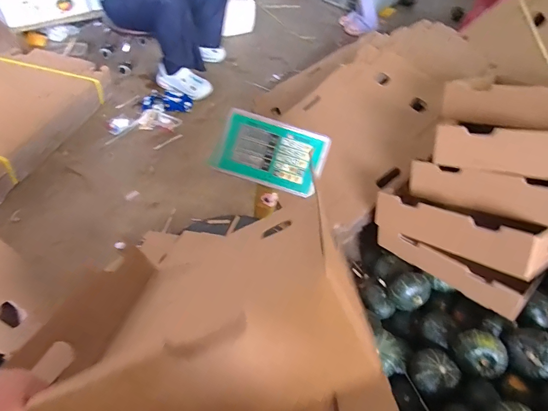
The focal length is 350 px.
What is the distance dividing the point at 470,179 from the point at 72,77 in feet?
4.809

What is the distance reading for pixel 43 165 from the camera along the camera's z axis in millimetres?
1188

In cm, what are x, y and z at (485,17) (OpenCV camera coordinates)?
(71.6, -63.7, 118.7)

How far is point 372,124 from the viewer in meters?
1.129

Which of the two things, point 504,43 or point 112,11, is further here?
point 112,11

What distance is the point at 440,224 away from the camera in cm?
77.6

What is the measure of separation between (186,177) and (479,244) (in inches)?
35.75

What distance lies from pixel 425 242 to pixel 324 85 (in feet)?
2.378

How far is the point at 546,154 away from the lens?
0.658 m

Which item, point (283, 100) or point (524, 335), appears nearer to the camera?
point (524, 335)

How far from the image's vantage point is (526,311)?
0.804 meters

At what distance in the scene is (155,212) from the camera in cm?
106.8

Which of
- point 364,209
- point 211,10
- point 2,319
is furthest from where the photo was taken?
point 211,10

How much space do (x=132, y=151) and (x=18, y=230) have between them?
43.6 centimetres

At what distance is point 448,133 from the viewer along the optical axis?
2.516 feet

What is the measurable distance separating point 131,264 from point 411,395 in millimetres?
630

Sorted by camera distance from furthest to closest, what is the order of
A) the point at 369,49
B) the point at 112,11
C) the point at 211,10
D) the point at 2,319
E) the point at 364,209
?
the point at 211,10
the point at 112,11
the point at 369,49
the point at 364,209
the point at 2,319

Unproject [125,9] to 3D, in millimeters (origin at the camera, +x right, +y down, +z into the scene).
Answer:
(-588, -774, 1386)

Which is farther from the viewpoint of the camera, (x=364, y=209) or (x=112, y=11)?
(x=112, y=11)

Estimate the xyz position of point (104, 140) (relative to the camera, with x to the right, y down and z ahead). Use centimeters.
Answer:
(-63.0, -24.1, 130.1)

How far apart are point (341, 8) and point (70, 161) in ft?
7.309

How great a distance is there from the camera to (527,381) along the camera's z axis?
0.710m

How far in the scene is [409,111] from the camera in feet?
3.558
